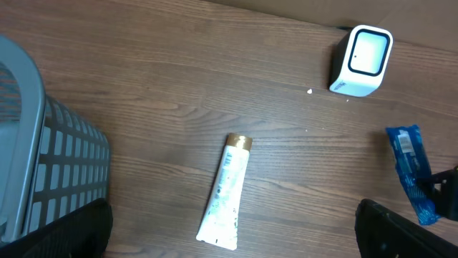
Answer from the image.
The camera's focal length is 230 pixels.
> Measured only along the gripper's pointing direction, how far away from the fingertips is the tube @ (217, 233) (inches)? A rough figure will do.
9 in
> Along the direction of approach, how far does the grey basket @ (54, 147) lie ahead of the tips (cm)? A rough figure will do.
14 cm
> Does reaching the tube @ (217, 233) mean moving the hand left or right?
left
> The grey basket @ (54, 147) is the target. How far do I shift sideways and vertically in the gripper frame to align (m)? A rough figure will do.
0.18 m to the left and 0.05 m down
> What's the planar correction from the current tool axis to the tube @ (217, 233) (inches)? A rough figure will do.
1 in to the left and 11 in down
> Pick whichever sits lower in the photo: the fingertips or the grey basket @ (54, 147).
the fingertips
